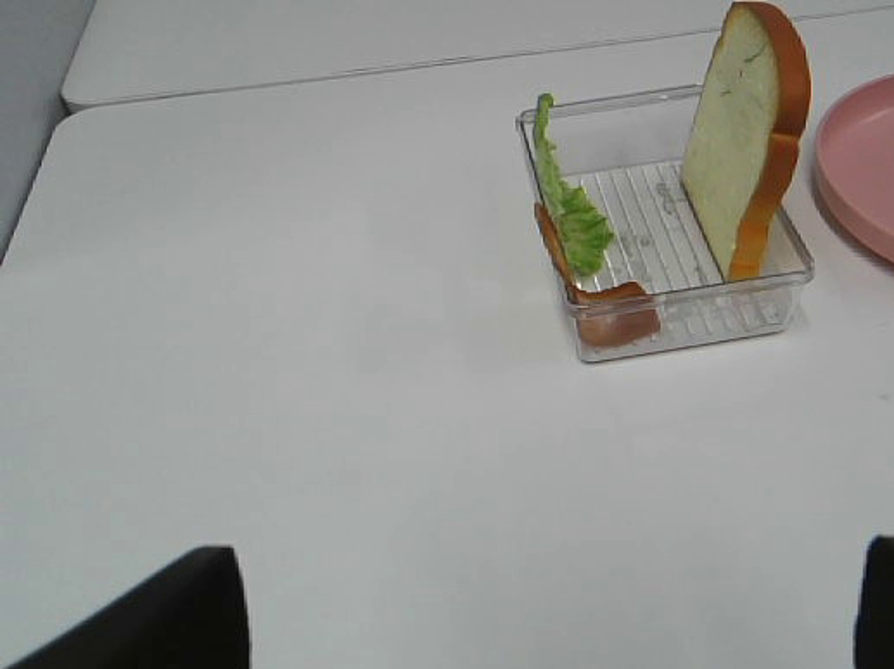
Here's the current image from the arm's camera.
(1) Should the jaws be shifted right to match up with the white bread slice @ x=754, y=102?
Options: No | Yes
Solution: Yes
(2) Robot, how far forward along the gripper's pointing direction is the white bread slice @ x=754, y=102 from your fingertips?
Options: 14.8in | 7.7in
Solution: 14.8in
